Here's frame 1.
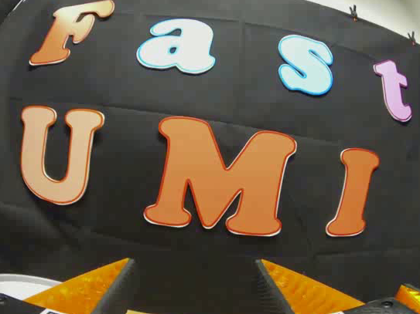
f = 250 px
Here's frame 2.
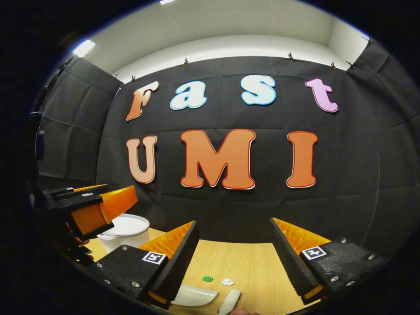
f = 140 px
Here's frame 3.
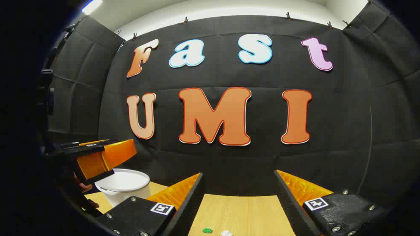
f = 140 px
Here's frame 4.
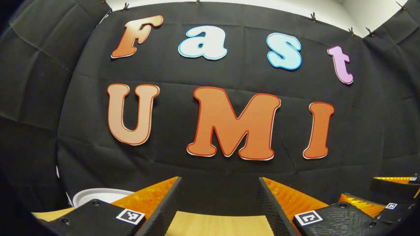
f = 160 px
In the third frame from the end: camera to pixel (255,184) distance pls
557 mm.
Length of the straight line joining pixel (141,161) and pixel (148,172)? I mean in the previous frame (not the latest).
Straight line: 85 mm.
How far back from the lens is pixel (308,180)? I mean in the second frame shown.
489 mm from the camera.
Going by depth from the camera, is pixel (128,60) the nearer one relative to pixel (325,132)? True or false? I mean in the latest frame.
false
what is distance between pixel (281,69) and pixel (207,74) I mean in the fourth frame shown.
The distance is about 338 mm.
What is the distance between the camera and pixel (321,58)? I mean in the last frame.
The depth is 634 mm.
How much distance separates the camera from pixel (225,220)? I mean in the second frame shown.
The camera is 589 mm from pixel (225,220).
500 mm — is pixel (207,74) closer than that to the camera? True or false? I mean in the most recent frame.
false
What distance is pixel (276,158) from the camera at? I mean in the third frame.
Maybe 530 mm.
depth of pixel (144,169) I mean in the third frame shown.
Looks like 658 mm.
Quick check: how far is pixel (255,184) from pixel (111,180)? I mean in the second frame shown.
Looks like 809 mm.
